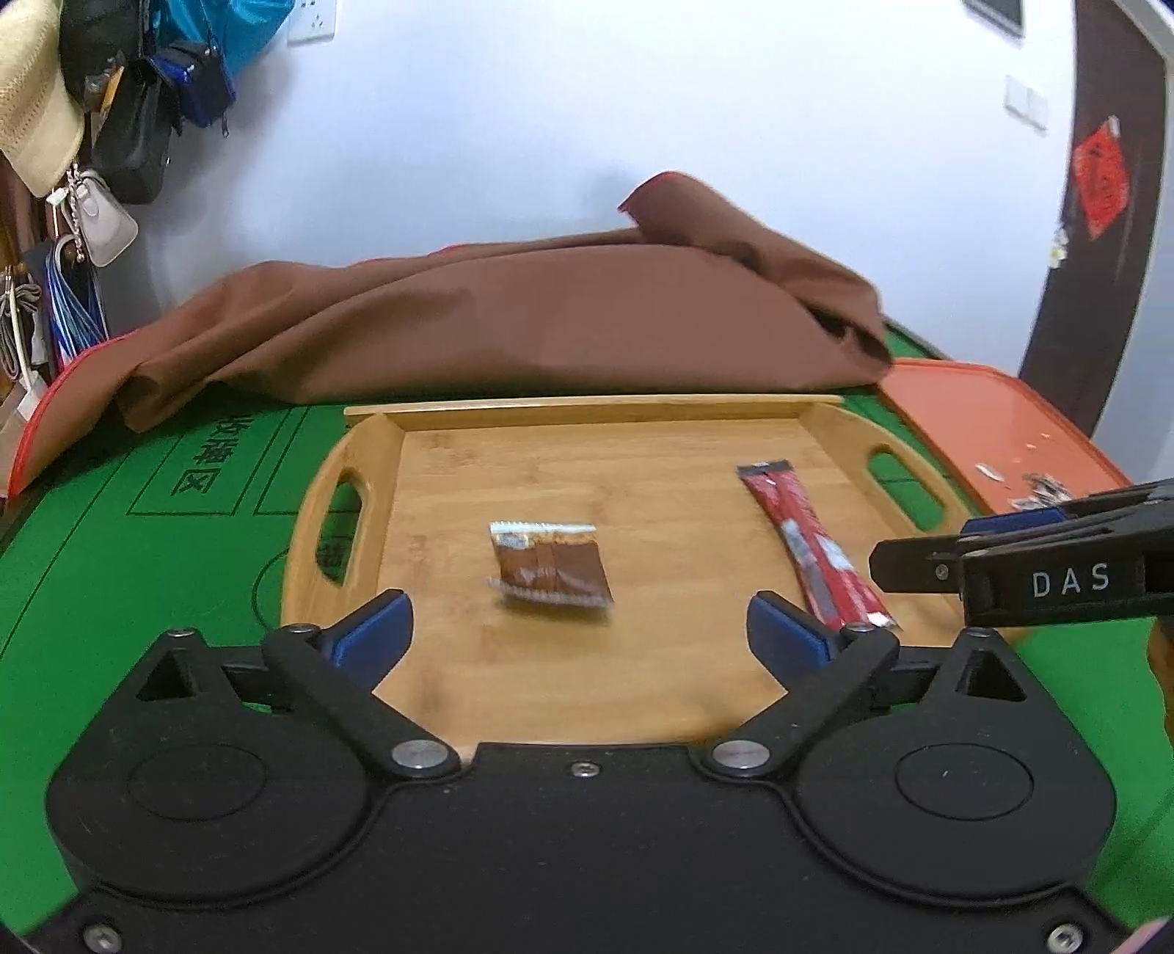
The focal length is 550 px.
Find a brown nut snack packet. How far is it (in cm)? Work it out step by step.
Location: (548, 561)
Edges: (499, 563), (602, 566)
Span in pixels = sqrt((602 - 499)**2 + (566 - 563)**2) = 103 px
Actual span ~ 4.8 cm
Depth = focal length * actual span / span in pixels = 550 * 4.8 / 103 = 25.6 cm
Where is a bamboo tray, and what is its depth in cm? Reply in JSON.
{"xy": [662, 667], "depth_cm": 22.2}
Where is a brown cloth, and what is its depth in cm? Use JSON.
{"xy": [690, 299], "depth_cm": 49.7}
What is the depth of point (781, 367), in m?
0.46
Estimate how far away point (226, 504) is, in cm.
30.3
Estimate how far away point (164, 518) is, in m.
0.28
